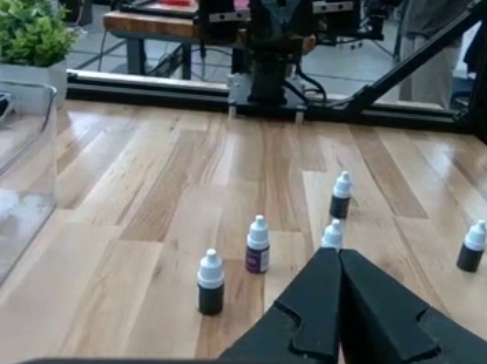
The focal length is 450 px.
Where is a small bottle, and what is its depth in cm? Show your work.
Position in the image: (259, 231)
Edge pixels: (257, 216), (257, 272)
Apparent span = 272 − 216 = 56 px
Actual span ≈ 4.7 cm
Distance from the camera = focal length × actual span ÷ apparent span = 450 × 4.7 ÷ 56 = 37.8 cm
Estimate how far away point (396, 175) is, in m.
0.573
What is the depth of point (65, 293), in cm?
32.0
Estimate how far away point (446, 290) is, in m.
0.373
